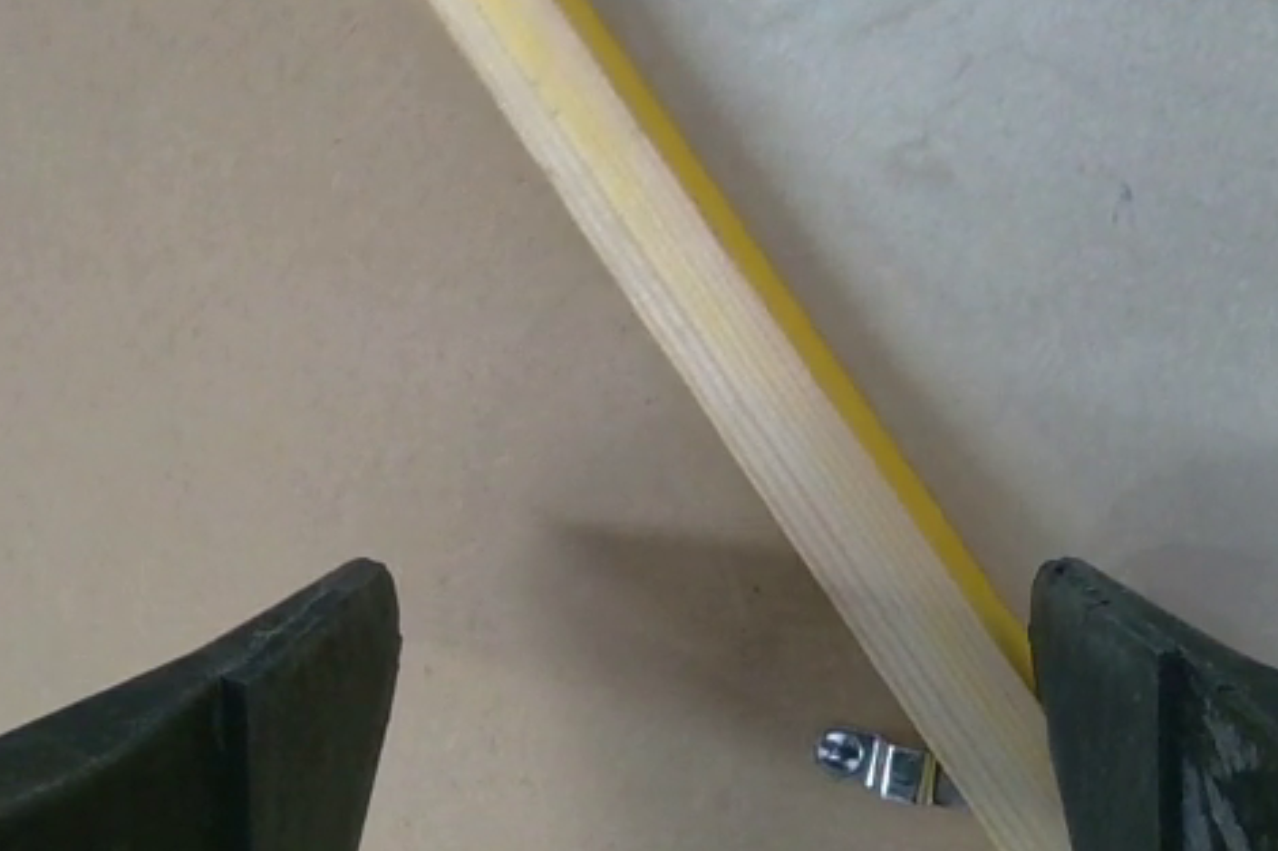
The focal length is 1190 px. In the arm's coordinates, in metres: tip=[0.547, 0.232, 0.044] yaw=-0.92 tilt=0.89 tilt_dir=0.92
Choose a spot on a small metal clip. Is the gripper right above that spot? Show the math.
Small metal clip: pixel (857, 754)
Where the gripper would land: (761, 562)
Offset right in the image ≈ 0.014 m
Offset up in the image ≈ -0.027 m
Image right, in the arm's axes = (cos(yaw), sin(yaw)) = (cos(-0.92), sin(-0.92)) = (0.606, -0.796)
Image up, in the arm's axes = (-sin(yaw), cos(yaw)) = (0.796, 0.606)
Move = offset right × image right + offset up × image up = 0.014 × (0.606, -0.796) + (-0.027) × (0.796, 0.606) = (-0.013, -0.028) m
Goal = tip + move = (0.547, 0.232) + (-0.013, -0.028) = (0.534, 0.204) m
Distance to move = √((-0.013)² + (-0.028)²) = 0.031 m
Lined up (within 0.02 m)? 0.031 ≥ 0.02, so no
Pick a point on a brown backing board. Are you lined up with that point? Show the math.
Brown backing board: pixel (88, 335)
Where the gripper would land: (761, 562)
Offset right in the image ≈ -0.117 m
Offset up in the image ≈ 0.035 m
Image right, in the arm's axes = (cos(yaw), sin(yaw)) = (cos(-0.92), sin(-0.92)) = (0.606, -0.796)
Image up, in the arm's axes = (-sin(yaw), cos(yaw)) = (0.796, 0.606)
Move = offset right × image right + offset up × image up = -0.117 × (0.606, -0.796) + 0.035 × (0.796, 0.606) = (-0.043, 0.114) m
Goal = tip + move = (0.547, 0.232) + (-0.043, 0.114) = (0.504, 0.346) m
Distance to move = √((-0.043)² + 0.114²) = 0.122 m
Lined up (within 0.02 m)? 0.122 ≥ 0.02, so no
